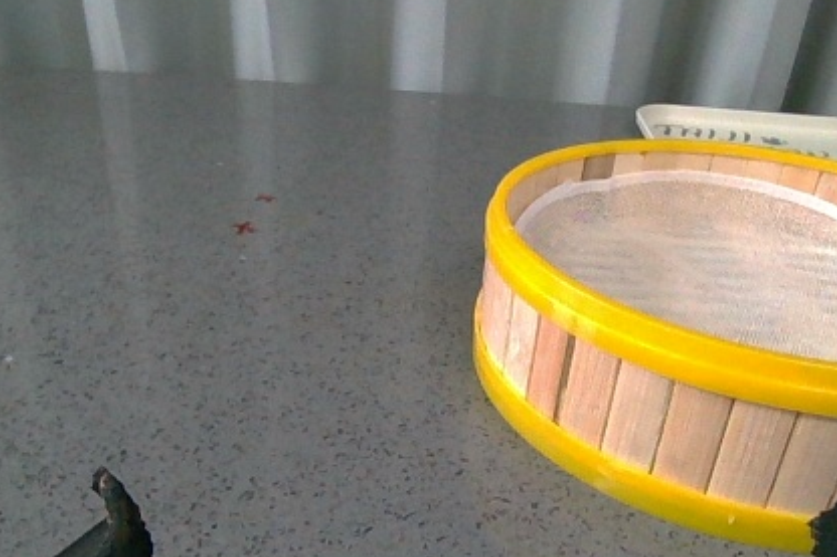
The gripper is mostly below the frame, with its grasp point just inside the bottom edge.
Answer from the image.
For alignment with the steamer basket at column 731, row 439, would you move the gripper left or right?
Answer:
right
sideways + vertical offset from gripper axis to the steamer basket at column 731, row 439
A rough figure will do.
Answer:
9 centimetres right / 7 centimetres down
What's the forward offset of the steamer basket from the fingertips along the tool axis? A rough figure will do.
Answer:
~12 centimetres
